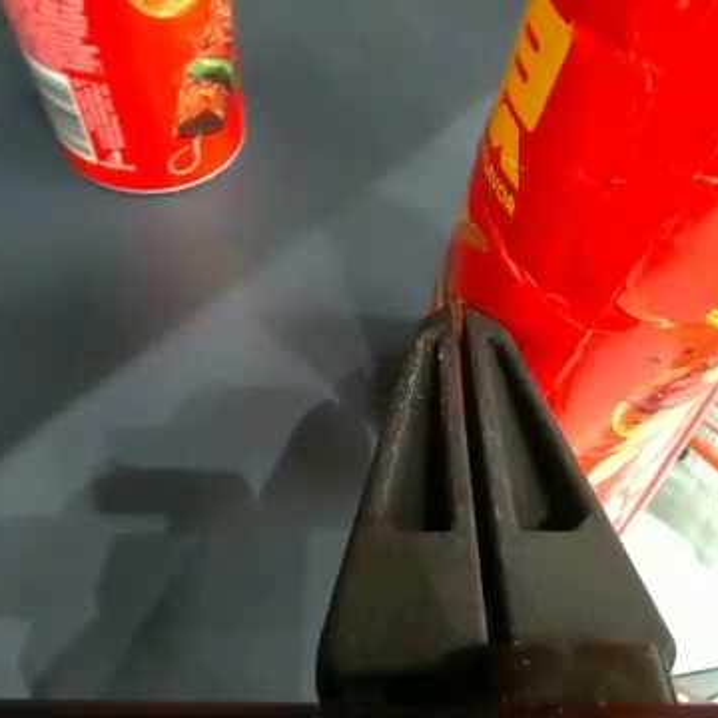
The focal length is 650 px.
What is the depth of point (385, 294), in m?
0.22
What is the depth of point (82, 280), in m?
0.21
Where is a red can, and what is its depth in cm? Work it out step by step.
Location: (130, 58)
Opposite edges: (42, 96), (240, 96)
Apparent span = 240 - 42 = 198 px
Real span ~ 6.1 cm
Depth = focal length * real span / apparent span = 650 * 6.1 / 198 = 20.0 cm
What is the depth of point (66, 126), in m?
0.21
